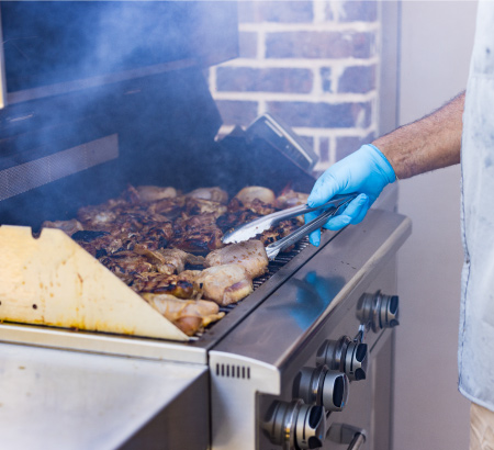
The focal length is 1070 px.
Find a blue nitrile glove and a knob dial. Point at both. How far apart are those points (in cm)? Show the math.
Blue nitrile glove: at (350, 180), depth ≈ 182.2 cm
Knob dial: at (323, 387), depth ≈ 150.5 cm
Difference across the image ≈ 31.2 cm
Depth difference = 182.2 − 150.5 = 31.7 cm
Total distance = √(difference across the image² + depth difference²) = √(31.2² + 31.7²) = 44.5 cm
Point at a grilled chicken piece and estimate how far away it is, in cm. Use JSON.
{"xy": [184, 312], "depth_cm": 144.7}
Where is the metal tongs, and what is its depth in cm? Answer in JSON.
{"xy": [283, 216], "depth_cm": 171.5}
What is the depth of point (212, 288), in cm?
155.0
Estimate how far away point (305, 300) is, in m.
1.546
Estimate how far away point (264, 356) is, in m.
1.361
